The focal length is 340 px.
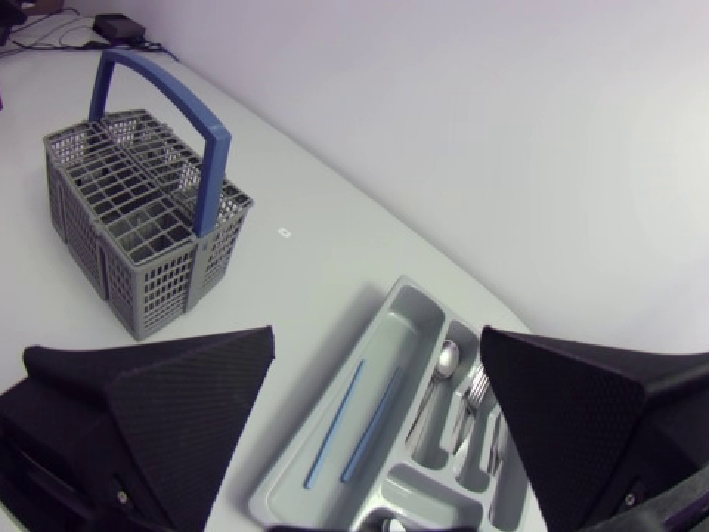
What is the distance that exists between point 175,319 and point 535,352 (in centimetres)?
34.4

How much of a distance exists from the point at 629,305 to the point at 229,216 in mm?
798

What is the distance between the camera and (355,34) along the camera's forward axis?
0.566 metres

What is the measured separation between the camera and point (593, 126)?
1.520ft

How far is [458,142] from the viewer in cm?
59.4

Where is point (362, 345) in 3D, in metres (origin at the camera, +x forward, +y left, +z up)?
(0.354, -0.008, -0.085)

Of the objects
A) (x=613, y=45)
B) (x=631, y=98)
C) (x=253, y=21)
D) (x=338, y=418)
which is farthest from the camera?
(x=253, y=21)

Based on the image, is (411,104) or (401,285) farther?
(411,104)

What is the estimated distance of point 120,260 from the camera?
212 mm

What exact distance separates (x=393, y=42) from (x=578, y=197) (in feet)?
1.555

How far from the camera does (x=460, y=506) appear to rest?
11.24 inches

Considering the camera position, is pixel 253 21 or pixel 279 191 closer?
pixel 279 191

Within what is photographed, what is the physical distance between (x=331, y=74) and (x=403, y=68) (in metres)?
0.160

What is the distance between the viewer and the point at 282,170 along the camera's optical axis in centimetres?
61.4

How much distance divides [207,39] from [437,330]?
2.967 ft

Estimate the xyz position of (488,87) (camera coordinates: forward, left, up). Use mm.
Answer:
(521, -242, 328)

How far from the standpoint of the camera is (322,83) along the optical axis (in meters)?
0.645

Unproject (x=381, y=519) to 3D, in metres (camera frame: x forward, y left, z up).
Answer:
(0.250, -0.020, -0.240)

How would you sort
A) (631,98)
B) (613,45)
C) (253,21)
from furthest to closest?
(253,21) > (631,98) > (613,45)

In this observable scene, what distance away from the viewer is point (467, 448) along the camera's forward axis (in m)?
0.368

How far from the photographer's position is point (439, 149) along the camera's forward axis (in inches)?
24.24

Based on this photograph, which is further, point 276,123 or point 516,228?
point 276,123

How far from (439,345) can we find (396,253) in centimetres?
23.9
